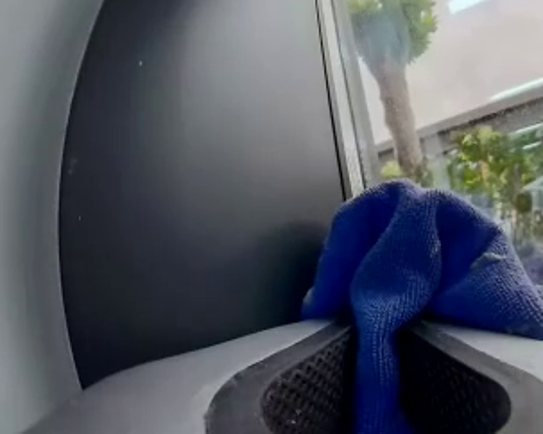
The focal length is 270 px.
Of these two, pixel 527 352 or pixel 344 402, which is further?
pixel 344 402

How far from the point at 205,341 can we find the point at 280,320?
2.9 centimetres

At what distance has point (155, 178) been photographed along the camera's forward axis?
91 millimetres

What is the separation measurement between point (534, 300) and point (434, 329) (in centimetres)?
3.8

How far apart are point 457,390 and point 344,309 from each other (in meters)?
0.050

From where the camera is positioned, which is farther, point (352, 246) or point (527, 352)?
point (352, 246)

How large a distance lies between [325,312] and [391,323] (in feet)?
0.088

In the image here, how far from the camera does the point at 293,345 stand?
0.272 ft

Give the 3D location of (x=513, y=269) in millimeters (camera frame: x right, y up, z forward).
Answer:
(83, -23, 71)

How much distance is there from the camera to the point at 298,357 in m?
0.075

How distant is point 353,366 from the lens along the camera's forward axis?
92 millimetres

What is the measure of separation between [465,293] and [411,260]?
2.4 cm

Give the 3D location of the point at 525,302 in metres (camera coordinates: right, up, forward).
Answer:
(0.082, -0.033, 0.064)

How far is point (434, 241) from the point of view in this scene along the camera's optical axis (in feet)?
0.276

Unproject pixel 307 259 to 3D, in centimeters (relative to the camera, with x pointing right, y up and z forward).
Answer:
(1.5, -1.8, 11.6)

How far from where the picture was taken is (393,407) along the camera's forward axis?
83 mm

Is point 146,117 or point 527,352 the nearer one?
point 527,352

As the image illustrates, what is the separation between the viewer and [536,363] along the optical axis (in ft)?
0.144

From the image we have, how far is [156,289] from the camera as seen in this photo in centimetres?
8.6

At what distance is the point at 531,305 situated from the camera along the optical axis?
0.062m

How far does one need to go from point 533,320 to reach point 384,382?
56 millimetres
